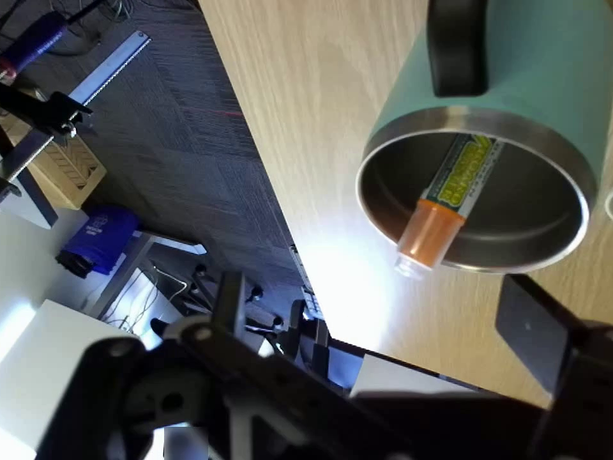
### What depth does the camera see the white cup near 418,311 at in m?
not in this picture

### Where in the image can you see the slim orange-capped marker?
449,200

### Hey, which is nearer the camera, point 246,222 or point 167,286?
point 246,222

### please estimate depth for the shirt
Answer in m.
can't see any shirt

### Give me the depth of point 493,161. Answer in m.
0.20

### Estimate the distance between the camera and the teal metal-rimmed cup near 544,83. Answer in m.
0.16

